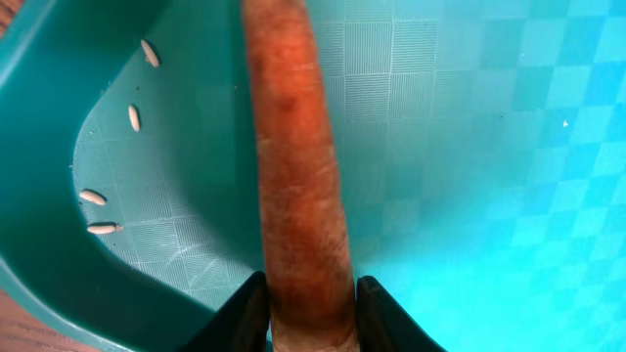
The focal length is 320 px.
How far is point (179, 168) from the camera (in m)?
0.086
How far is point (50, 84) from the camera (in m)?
0.066
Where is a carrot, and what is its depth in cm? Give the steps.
Location: (303, 216)
Endpoints: (259, 179), (337, 171)
Size in the image = √((337 - 259)² + (179 - 171)²) = 78 px
True size ≈ 2.0 cm
Distance = focal length · true size / size in the image = 320 · 2.0 / 78 = 8.2 cm
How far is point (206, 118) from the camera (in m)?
0.082
